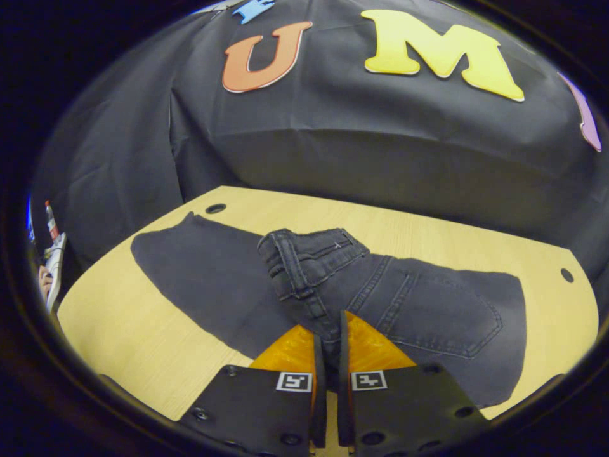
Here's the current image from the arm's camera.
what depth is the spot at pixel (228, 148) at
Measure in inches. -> 22.1 inches
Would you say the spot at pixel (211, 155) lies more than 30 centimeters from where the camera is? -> Yes
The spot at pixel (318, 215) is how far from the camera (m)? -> 0.425 meters
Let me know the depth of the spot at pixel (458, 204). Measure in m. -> 0.377 meters
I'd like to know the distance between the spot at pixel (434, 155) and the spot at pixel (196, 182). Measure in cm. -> 75.9 centimeters
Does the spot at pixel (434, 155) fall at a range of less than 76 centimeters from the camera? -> Yes
